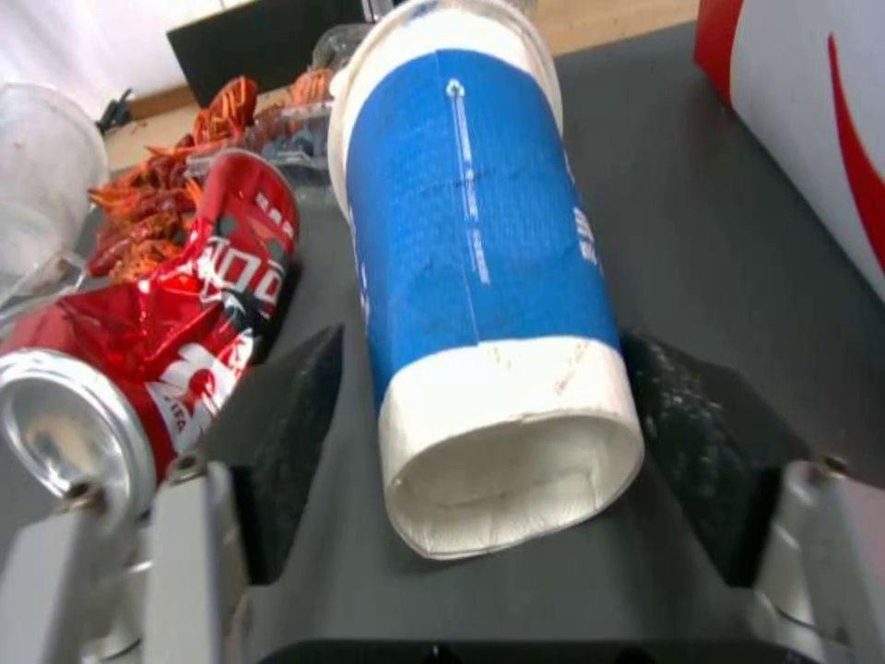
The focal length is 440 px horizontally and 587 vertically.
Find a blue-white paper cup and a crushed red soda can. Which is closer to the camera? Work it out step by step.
Blue-white paper cup: pixel (465, 245), depth ≈ 10.7 cm
Crushed red soda can: pixel (118, 372), depth ≈ 14.7 cm
Compare the depths: 10.7 < 14.7
Closer: blue-white paper cup
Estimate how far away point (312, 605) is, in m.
0.128
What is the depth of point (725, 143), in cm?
22.6
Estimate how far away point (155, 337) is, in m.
0.166
